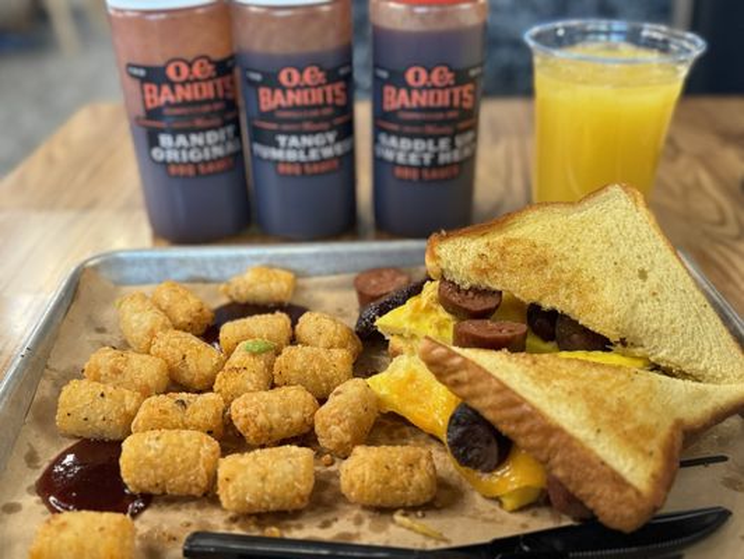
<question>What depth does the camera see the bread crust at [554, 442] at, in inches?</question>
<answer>Approximately 15.9 inches</answer>
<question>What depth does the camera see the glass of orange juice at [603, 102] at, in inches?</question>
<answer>Approximately 21.6 inches</answer>
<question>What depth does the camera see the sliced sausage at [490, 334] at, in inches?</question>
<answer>Approximately 17.5 inches</answer>
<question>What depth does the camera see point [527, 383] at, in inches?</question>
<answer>Approximately 16.4 inches</answer>
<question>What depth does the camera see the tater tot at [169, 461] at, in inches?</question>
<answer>Approximately 16.6 inches</answer>
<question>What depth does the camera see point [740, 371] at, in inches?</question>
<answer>Approximately 17.8 inches</answer>
